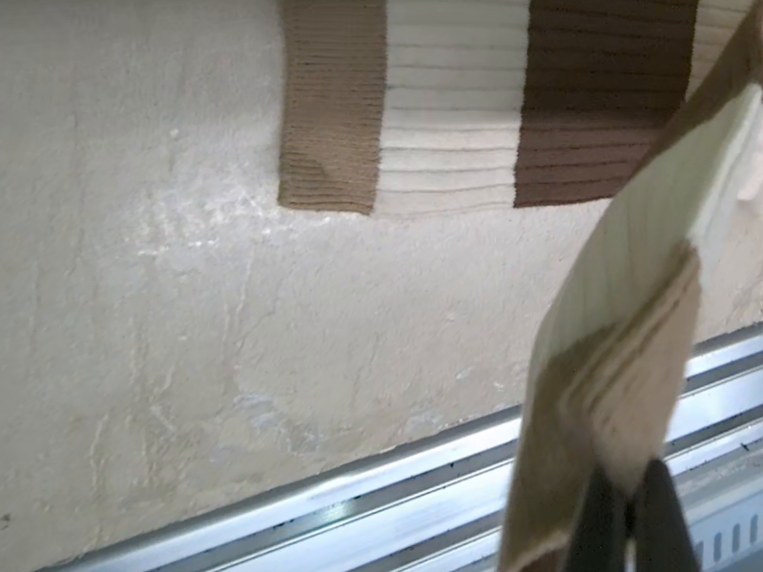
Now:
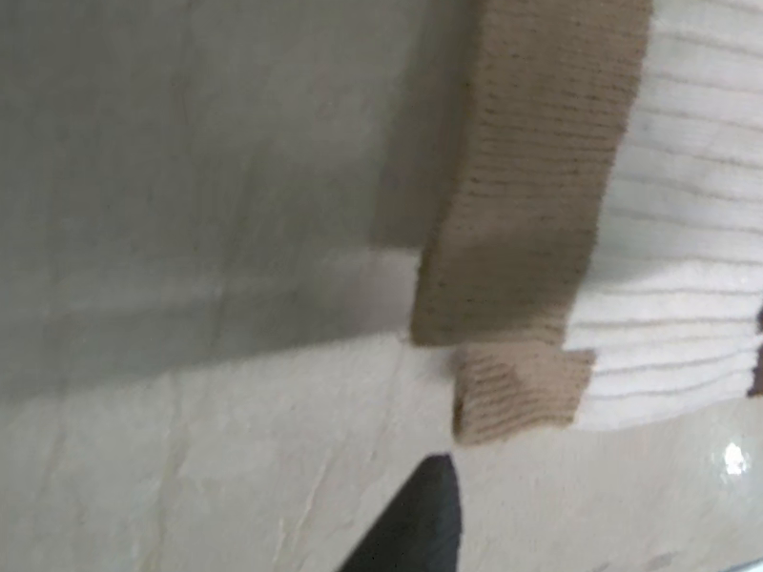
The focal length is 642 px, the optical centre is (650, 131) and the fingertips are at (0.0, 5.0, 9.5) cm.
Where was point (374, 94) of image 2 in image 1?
[251, 8]
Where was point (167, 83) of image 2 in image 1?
[134, 4]
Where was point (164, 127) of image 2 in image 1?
[133, 29]
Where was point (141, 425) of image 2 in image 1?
[130, 225]
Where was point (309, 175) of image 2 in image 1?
[218, 59]
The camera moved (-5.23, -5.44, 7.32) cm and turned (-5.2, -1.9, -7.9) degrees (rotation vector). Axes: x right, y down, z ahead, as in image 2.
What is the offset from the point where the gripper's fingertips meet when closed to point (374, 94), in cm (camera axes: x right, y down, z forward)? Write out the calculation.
Match in image 1: (251, 8)
Lens distortion: small
Corrected for the turn = (251, 8) rotated by (5.2, 1.9, 7.9) degrees = (295, -104)
Disparity in y = -104 − 94 = -198 px
Pixels from centre = -104 − 131 = -235 px
Depth = (focal length × move down − pixels from centre × move ahead) / disparity = (642 × (-5.44) − (-235) × 7.32) / (-198) = (-3492.48 − (-1720.2)) / (-198) = -1772.28 / (-198) = 9.0 cm
Right of the camera = (x − centre x) × depth / focal length = (374 − 650) × 9.0 / 642 = -3.9 cm
Down from the camera = (y − centre y) × depth / focal length = (94 − 131) × 9.0 / 642 = -0.5 cm
Offset = (right, down, depth) − fingertips = (-3.9, -0.5, 9.0) − (0.0, 5.0, 9.5) = (-3.9, -5.5, -0.5) cm
Would closing now pinch that exact spot? no
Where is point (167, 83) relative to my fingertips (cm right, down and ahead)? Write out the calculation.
Match in image 1: (134, 4)
Lens distortion: small
Corrected for the turn = (134, 4) rotated by (5.2, 1.9, 7.9) degrees = (181, -123)
Disparity in y = -123 − 83 = -206 px
Pixels from centre = -123 − 131 = -254 px
Depth = (focal length × move down − pixels from centre × move ahead) / disparity = (642 × (-5.44) − (-254) × 7.32) / (-206) = (-3492.48 − (-1859.28)) / (-206) = -1633.2 / (-206) = 7.9 cm
Right of the camera = (x − centre x) × depth / focal length = (167 − 650) × 7.9 / 642 = -5.9 cm
Down from the camera = (y − centre y) × depth / focal length = (83 − 131) × 7.9 / 642 = -0.6 cm
Offset = (right, down, depth) − fingertips = (-5.9, -0.6, 7.9) − (0.0, 5.0, 9.5) = (-5.9, -5.6, -1.6) cm
Would closing now pinch that exact spot? no
